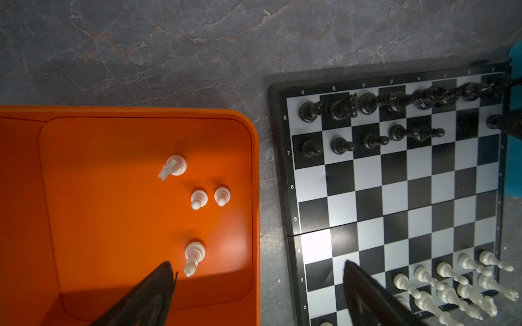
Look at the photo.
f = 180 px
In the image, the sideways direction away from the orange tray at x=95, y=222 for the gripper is right.
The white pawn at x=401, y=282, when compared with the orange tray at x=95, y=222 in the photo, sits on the right.
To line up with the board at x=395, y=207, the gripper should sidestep right.
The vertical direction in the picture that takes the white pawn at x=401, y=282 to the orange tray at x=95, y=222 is up.
